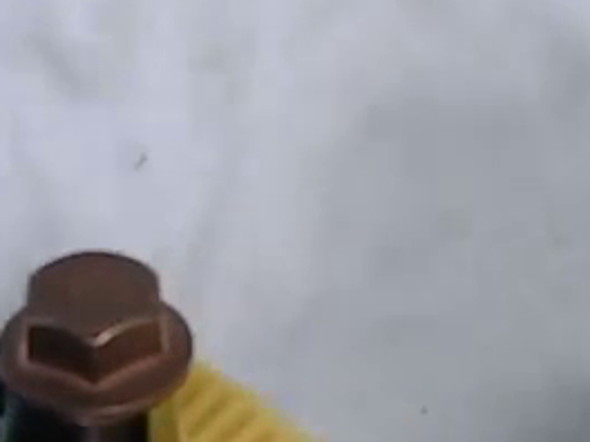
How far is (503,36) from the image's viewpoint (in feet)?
0.558

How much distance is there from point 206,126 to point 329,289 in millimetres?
40

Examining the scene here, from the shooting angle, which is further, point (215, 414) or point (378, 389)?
point (378, 389)

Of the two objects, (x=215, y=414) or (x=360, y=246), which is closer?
(x=215, y=414)

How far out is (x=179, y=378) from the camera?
109mm

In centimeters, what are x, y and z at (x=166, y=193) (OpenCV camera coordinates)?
(-2.2, -0.5, 17.4)

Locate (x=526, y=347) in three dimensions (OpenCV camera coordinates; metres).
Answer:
(0.043, 0.024, 0.198)

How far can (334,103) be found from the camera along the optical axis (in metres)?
0.171

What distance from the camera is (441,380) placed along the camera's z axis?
199 mm

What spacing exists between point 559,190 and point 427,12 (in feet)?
0.137

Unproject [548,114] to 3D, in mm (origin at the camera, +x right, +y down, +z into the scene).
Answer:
(42, -18, 178)

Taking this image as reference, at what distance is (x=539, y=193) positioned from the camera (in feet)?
0.604

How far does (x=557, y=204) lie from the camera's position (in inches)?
7.31

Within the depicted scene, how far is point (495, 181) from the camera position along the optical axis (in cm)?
18.2

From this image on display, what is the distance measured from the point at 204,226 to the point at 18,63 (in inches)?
1.70

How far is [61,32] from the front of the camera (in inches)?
6.23

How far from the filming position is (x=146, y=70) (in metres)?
0.163

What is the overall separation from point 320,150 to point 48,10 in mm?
52

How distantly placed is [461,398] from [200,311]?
0.055 m
